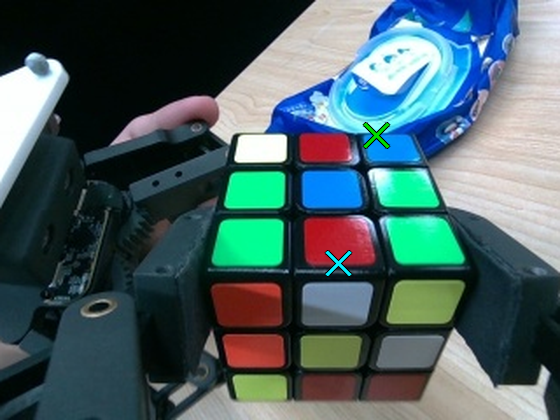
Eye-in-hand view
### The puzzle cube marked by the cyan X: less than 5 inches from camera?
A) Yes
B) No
A

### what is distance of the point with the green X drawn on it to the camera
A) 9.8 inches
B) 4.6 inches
B

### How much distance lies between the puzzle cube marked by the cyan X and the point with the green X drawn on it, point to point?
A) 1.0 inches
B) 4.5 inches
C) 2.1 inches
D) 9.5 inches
C

